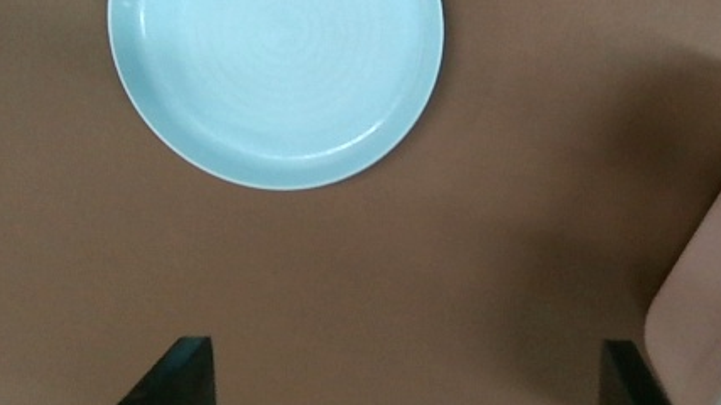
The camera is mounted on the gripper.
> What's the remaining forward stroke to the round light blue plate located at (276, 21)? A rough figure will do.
around 22cm
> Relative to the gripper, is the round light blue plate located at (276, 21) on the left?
yes
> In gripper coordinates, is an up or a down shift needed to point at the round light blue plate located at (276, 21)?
up
